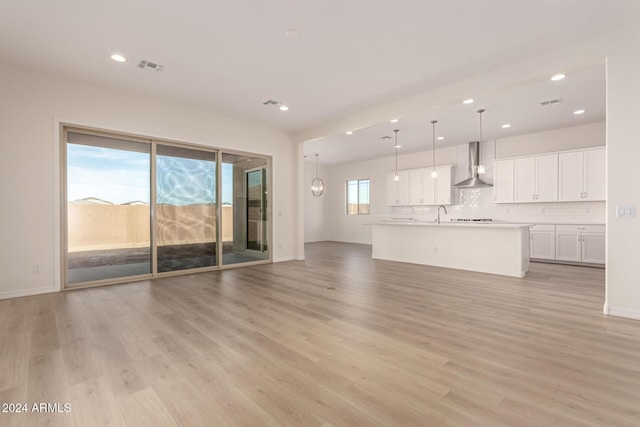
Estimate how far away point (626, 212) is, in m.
3.209
